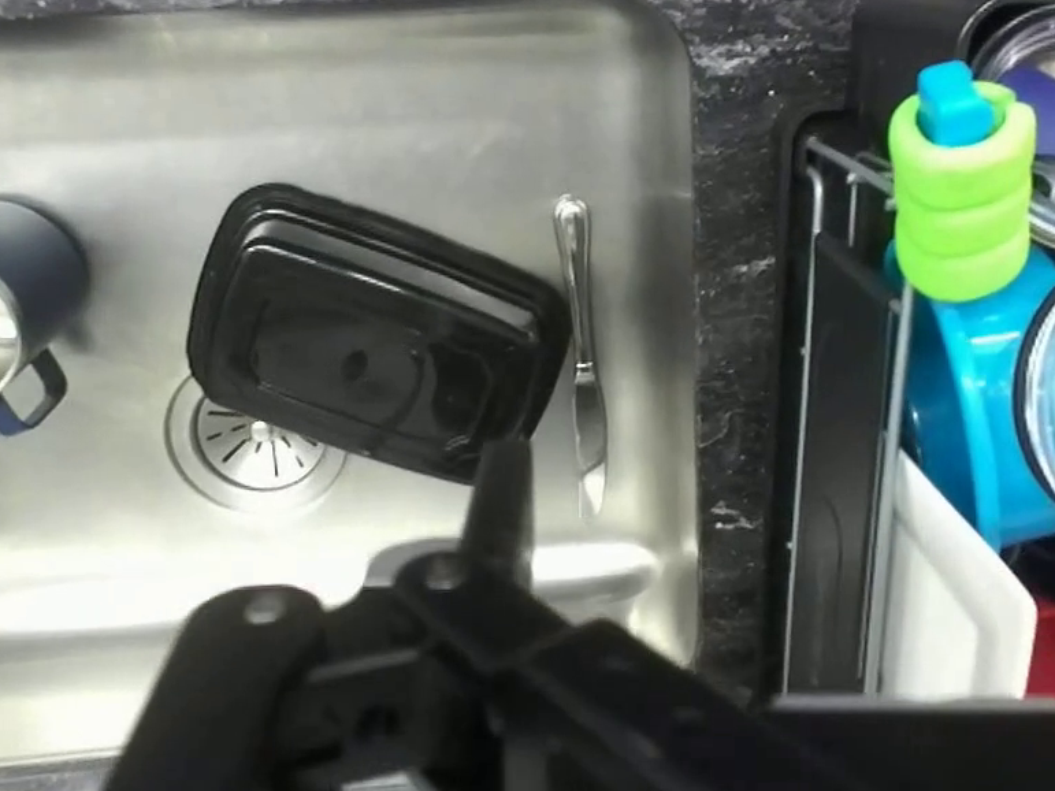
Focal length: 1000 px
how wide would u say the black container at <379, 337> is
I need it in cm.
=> About 15 centimeters, judging by the image.
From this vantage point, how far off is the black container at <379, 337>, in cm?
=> It's roughly 59 centimeters from the lens.
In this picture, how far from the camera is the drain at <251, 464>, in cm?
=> Somewhere near 67 centimeters.
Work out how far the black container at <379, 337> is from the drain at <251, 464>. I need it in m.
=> My estimate is 0.16 meters.
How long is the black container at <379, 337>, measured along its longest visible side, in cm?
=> close to 22 centimeters
